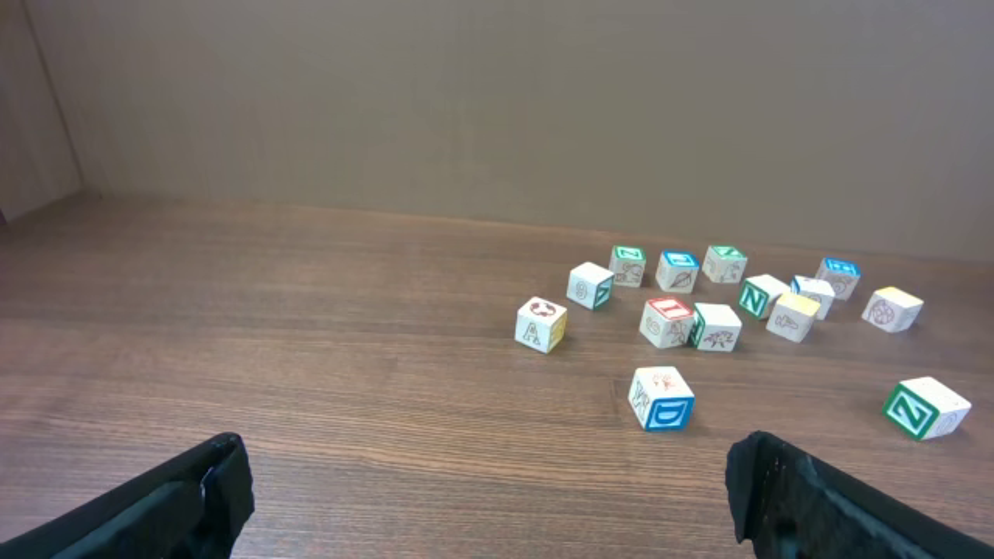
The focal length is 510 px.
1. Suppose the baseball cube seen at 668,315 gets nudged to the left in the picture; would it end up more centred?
yes
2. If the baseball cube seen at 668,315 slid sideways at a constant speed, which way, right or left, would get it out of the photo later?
left
